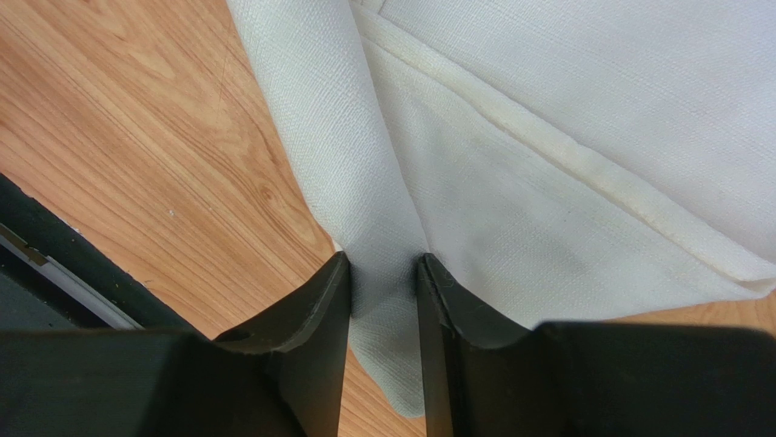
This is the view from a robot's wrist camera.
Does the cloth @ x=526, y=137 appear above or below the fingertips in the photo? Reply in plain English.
The cloth @ x=526, y=137 appears above the fingertips in the photo.
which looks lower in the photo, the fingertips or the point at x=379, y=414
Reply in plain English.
In the photo, the point at x=379, y=414 appears lower than the fingertips.
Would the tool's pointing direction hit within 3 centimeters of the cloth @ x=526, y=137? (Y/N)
N
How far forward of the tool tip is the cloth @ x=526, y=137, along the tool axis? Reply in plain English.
The approach-axis offset between the TCP and the cloth @ x=526, y=137 is 1.2 inches.
